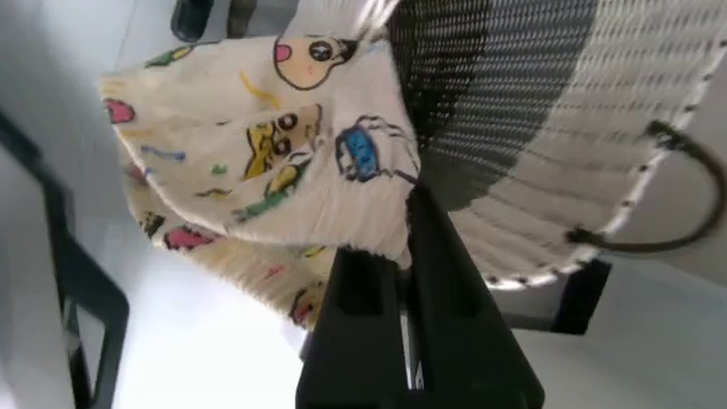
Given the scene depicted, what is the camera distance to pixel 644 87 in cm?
43.6

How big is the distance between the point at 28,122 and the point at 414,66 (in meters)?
0.536

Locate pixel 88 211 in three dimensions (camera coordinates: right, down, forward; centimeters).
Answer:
(-36.7, 1.0, 56.3)

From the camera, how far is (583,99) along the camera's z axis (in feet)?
1.586

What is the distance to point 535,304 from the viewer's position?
3.875 ft

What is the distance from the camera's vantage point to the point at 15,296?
344 mm

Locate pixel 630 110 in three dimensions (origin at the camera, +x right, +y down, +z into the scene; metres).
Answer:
(0.268, -0.095, 0.434)

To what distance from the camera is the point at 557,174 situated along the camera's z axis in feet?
1.469

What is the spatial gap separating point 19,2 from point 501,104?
587 mm

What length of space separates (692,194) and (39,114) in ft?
3.684

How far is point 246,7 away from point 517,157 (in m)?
0.384

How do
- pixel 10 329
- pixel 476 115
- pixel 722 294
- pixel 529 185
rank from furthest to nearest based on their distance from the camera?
1. pixel 722 294
2. pixel 476 115
3. pixel 529 185
4. pixel 10 329

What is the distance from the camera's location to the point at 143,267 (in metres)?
0.620

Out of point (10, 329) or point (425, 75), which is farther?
point (425, 75)

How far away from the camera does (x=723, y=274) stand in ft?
2.707

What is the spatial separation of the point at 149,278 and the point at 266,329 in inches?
8.90

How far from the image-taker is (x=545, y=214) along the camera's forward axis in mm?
418

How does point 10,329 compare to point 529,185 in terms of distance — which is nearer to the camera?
point 10,329

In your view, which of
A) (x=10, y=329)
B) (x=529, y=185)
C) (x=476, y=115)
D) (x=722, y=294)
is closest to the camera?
(x=10, y=329)

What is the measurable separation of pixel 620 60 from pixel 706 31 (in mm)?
75

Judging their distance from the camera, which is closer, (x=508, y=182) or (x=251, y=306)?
(x=508, y=182)

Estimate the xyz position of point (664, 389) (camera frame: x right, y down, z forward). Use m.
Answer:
(0.690, 0.424, 1.004)

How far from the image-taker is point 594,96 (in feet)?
1.559
